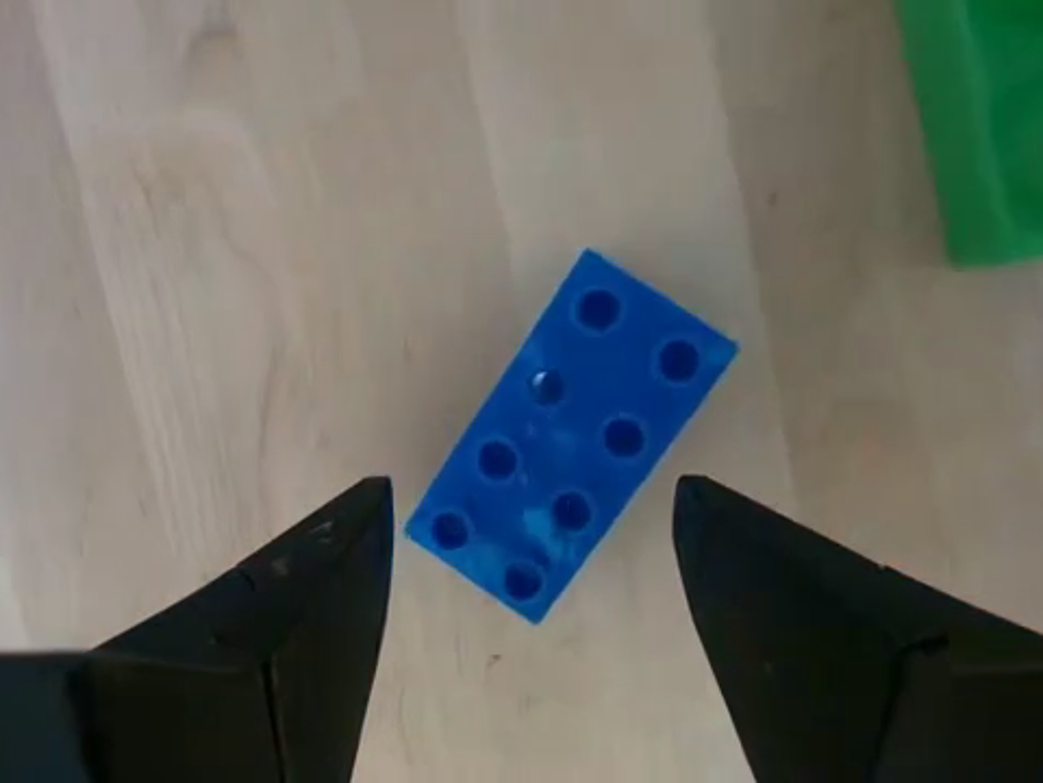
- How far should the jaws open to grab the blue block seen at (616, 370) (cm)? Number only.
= 2.9
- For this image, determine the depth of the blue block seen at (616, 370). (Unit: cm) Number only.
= 11.8
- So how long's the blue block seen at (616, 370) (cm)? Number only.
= 5.9
